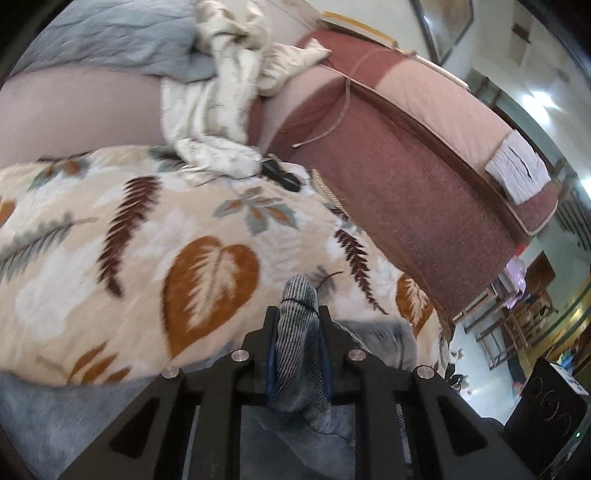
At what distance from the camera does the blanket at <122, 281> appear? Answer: Approx. 18.4cm.
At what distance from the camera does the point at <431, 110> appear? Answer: Approx. 41.2cm.
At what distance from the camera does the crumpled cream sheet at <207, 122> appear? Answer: Approx. 37.5cm.
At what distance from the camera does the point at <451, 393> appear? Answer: Approx. 4.9cm.
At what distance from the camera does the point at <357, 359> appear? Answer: Approx. 7.3cm.
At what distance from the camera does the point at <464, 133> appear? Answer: Approx. 37.6cm.
